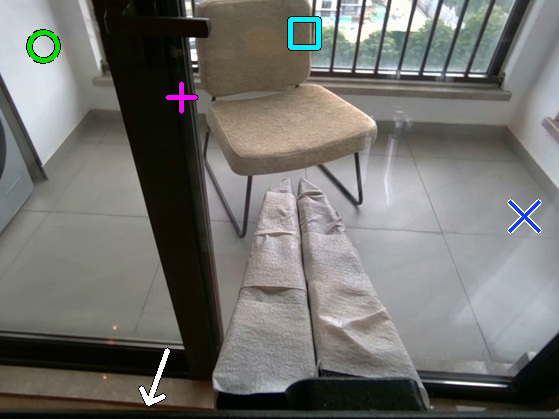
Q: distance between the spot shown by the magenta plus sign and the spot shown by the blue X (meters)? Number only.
1.67
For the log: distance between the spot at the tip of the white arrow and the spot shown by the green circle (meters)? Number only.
1.59
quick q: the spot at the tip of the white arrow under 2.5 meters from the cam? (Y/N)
Y
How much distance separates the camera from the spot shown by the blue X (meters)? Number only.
1.67
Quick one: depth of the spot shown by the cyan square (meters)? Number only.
1.58
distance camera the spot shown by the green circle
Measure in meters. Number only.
1.68
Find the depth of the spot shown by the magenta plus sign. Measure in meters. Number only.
0.49
